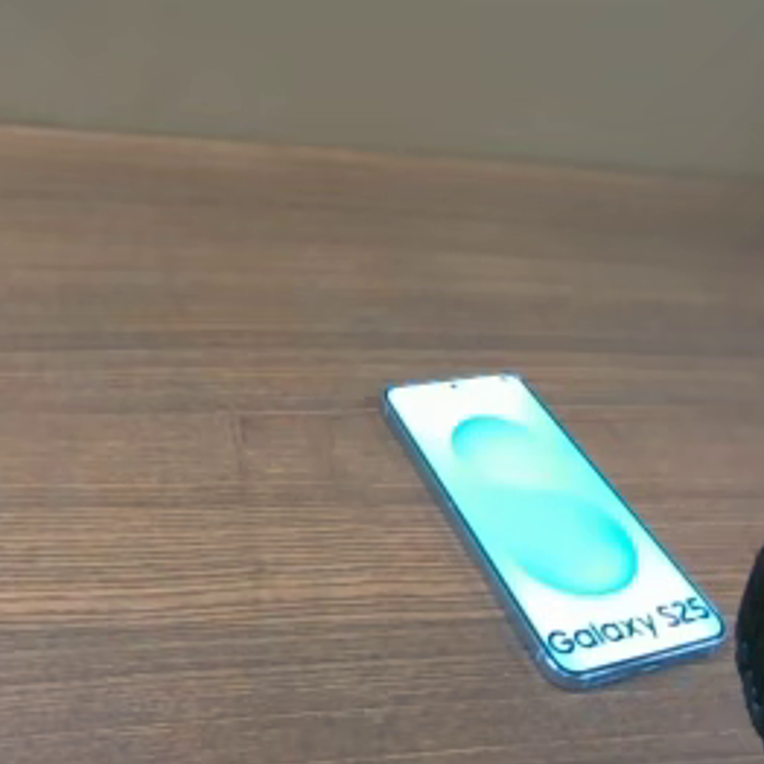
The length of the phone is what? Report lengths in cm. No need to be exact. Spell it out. Fourteen centimetres
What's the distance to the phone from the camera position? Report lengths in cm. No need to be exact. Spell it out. Thirty-two centimetres
